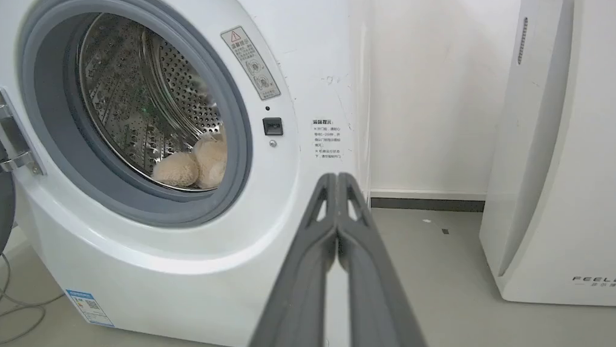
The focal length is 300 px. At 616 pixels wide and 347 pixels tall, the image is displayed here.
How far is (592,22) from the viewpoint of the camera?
34.5 cm

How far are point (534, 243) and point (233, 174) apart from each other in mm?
549

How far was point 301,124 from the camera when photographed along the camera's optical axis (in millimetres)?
330

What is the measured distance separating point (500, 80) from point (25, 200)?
39.80 inches

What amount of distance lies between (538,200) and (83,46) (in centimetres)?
80.8

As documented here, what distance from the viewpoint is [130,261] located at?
530 millimetres

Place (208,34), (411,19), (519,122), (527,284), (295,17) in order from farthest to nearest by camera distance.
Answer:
1. (411,19)
2. (527,284)
3. (519,122)
4. (208,34)
5. (295,17)

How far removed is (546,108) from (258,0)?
45.9 cm

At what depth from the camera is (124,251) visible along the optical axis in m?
0.535

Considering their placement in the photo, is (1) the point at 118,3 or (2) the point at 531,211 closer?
(1) the point at 118,3

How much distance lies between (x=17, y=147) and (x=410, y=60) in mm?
797

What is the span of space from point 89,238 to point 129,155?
0.523ft

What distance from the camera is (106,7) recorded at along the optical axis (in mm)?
335

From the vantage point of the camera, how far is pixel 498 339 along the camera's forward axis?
1.859ft

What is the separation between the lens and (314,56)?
11.49 inches

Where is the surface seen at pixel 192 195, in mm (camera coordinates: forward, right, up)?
(540, -203, -38)

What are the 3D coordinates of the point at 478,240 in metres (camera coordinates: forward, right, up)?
(0.796, 0.475, -0.186)

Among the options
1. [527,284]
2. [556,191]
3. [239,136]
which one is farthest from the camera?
[527,284]

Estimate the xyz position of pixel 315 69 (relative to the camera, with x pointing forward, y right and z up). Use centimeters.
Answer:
(29.8, 0.8, 10.4)

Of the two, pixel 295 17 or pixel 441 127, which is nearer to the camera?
pixel 295 17

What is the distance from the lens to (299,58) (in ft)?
0.970

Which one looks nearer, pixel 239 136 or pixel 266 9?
pixel 266 9

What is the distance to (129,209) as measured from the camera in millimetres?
495
